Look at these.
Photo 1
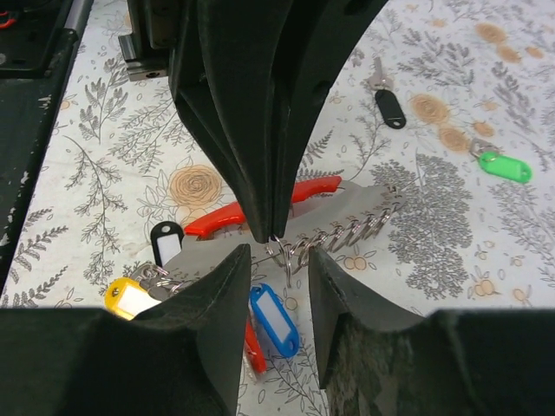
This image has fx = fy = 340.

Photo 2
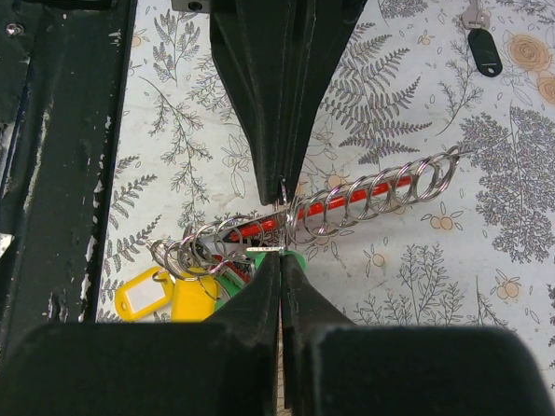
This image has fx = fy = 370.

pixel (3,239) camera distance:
23 centimeters
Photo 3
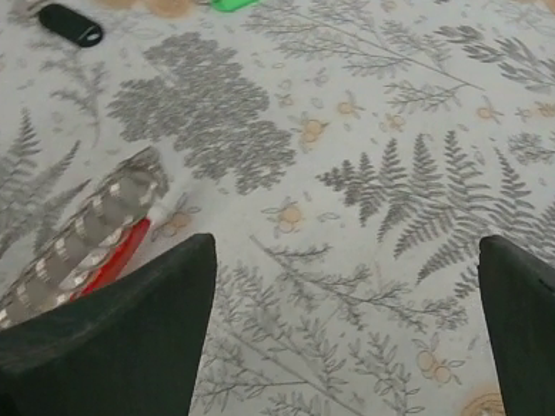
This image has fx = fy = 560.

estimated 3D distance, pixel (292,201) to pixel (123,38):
16 centimeters
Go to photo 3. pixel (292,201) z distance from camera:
32 centimeters
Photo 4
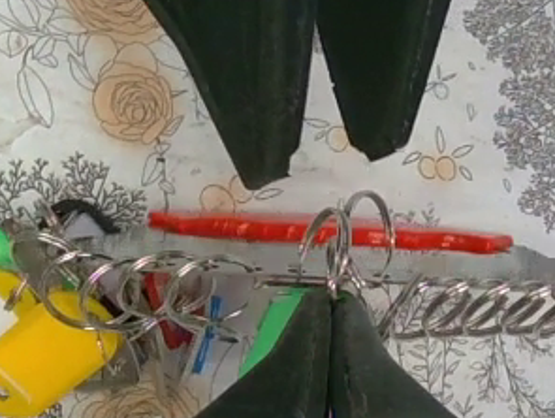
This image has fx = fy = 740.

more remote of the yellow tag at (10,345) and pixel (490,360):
pixel (490,360)
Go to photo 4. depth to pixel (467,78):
29 centimeters
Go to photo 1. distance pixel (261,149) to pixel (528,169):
29 centimeters
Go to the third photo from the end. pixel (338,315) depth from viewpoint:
8 centimeters
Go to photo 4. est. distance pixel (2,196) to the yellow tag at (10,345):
5 centimeters
